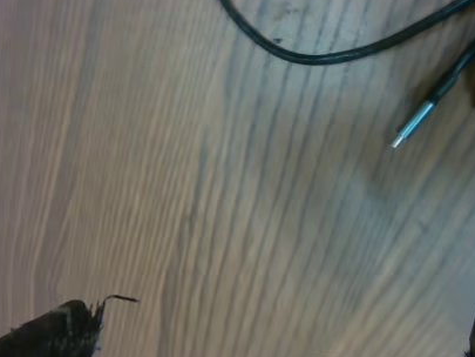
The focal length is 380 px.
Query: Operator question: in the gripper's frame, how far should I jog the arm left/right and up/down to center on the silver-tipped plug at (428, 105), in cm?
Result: Right: 6.9 cm and up: 2.8 cm.
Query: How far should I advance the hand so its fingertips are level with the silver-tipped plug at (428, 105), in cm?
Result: Approx. 11.8 cm.
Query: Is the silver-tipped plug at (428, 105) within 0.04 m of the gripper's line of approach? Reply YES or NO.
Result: NO.
